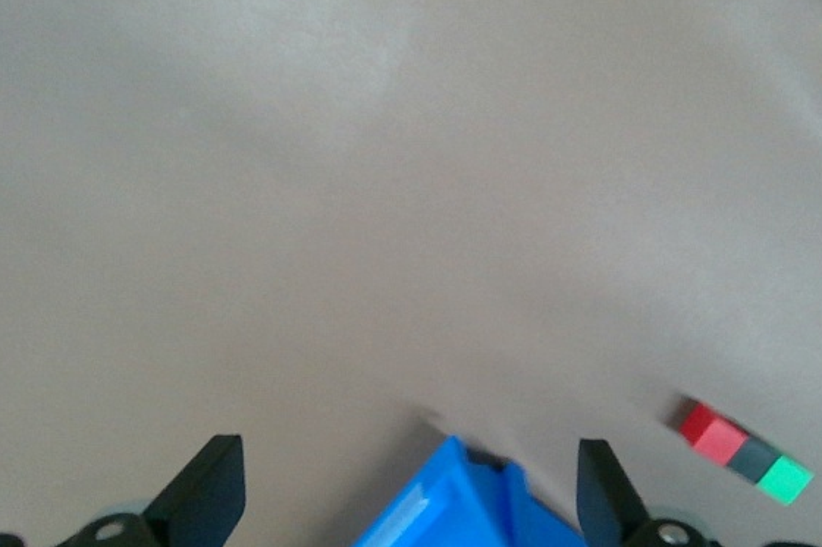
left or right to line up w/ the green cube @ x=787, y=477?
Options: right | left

right

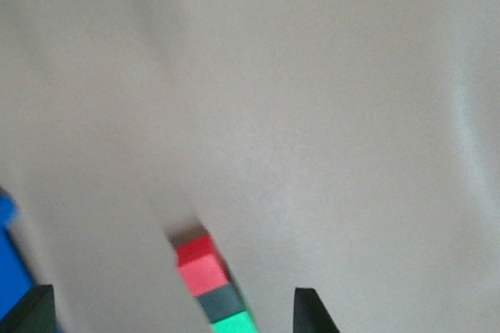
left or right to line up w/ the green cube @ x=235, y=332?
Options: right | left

right

